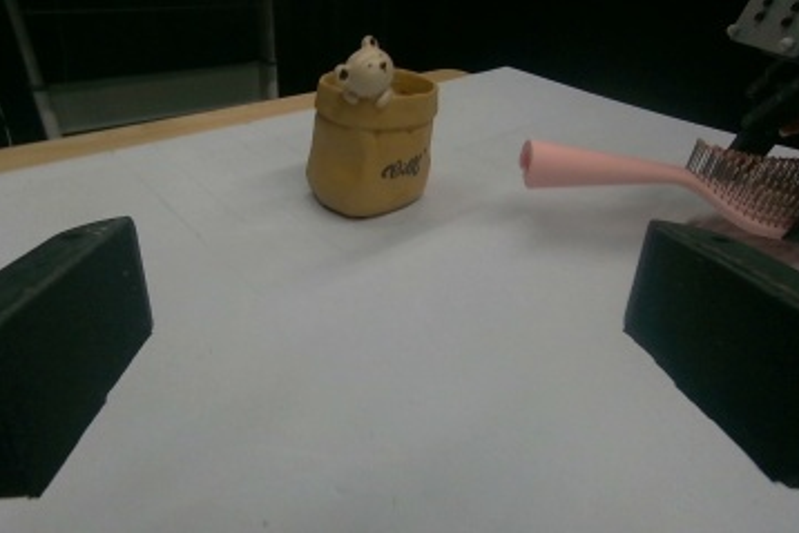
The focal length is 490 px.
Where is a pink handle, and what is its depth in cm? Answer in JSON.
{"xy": [559, 166], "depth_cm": 30.3}
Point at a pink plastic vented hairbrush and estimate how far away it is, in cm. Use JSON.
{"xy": [773, 192], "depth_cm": 30.5}
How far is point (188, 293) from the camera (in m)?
0.25
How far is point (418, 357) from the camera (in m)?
0.22
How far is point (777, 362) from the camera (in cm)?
6.4
